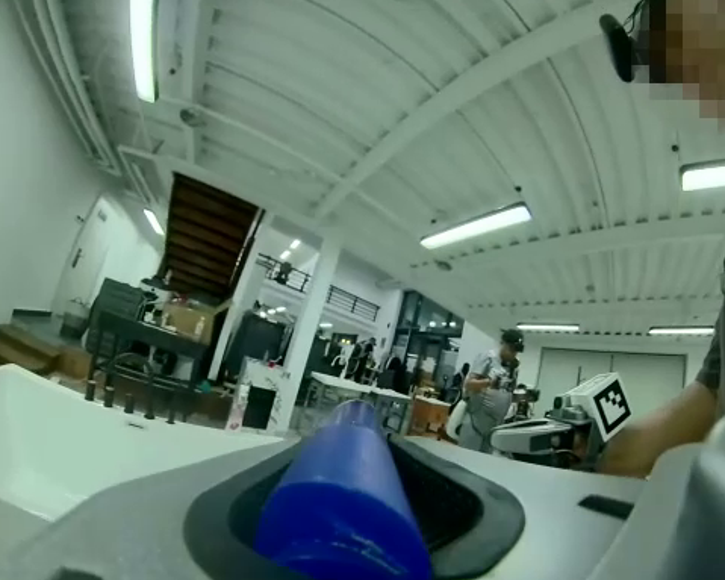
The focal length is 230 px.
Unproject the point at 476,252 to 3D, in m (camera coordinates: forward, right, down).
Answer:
(2.984, 1.528, -0.535)

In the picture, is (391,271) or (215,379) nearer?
(215,379)

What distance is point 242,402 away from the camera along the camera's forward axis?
3.041 ft

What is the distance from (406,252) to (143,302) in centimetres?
349.4

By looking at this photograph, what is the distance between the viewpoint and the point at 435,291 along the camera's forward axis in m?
4.162

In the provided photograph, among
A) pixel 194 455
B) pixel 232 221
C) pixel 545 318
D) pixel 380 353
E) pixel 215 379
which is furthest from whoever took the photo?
pixel 380 353

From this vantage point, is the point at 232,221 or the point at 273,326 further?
the point at 232,221

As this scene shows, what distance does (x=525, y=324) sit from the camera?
3857mm

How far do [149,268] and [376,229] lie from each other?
611.4 cm

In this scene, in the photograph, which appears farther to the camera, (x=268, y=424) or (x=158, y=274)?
(x=158, y=274)

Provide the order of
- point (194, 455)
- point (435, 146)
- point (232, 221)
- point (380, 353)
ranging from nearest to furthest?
1. point (194, 455)
2. point (435, 146)
3. point (232, 221)
4. point (380, 353)

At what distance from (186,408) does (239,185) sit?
2613 mm

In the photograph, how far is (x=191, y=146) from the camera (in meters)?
1.895

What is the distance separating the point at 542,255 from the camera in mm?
2287

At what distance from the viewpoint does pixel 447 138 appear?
169.3 centimetres

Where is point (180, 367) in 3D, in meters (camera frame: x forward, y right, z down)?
(2.062, -2.074, 0.830)

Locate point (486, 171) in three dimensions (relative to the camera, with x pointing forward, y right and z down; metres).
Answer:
(1.851, 1.095, -1.065)

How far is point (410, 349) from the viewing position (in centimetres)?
581.7

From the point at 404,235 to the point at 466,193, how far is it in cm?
110.4

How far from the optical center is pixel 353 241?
3302 mm

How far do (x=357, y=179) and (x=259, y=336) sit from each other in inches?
83.40

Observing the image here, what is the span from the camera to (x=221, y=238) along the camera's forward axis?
10.639ft

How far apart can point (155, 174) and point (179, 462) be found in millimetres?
3903
